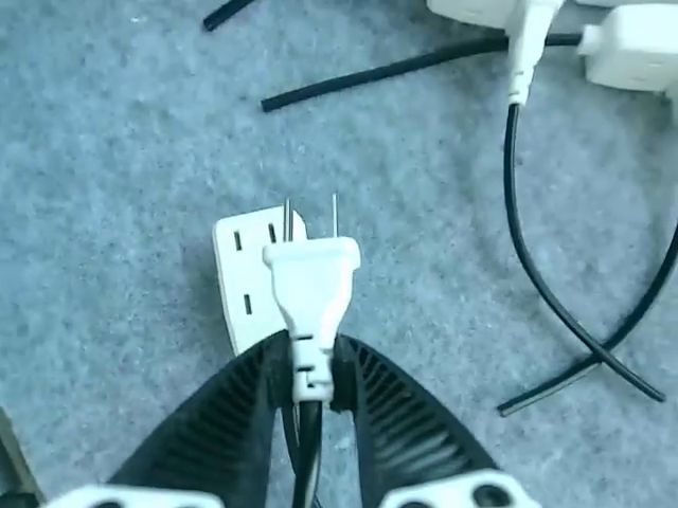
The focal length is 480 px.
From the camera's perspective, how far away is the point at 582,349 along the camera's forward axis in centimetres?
18.2

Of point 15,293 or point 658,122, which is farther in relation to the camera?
point 658,122

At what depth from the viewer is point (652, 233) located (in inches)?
7.53

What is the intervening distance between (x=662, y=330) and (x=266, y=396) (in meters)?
0.16

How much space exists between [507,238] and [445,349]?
5.0 cm

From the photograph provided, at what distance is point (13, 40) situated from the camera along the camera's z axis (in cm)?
18.7

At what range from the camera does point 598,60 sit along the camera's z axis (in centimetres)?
18.9

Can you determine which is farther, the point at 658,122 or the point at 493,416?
the point at 658,122

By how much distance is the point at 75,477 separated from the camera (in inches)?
6.34

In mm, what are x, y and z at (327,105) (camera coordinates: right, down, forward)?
(-9, -60, 191)

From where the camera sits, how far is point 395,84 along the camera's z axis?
195mm

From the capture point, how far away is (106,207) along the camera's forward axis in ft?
0.58

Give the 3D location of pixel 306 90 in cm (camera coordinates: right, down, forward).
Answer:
(-1.7, -6.5, 18.9)

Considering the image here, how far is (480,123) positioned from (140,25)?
142mm

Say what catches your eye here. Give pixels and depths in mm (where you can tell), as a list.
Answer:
- two-prong plug (310,278)
- desk (106,158): 181 mm
- white outlet socket (237,285): 157 mm

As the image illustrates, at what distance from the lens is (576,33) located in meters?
0.19

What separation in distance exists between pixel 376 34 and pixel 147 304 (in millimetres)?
140
